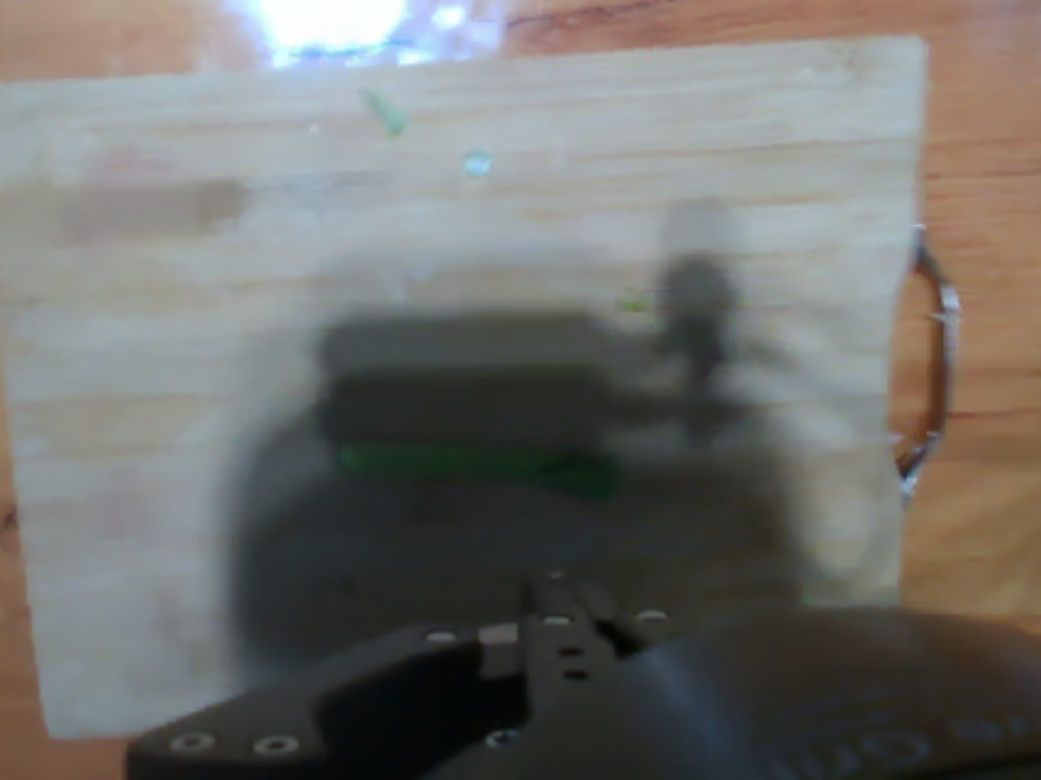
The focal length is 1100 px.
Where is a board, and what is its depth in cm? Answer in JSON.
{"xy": [574, 271], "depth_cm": 39.7}
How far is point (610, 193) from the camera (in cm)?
39.2
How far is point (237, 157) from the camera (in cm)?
38.7
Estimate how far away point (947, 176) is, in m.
0.41
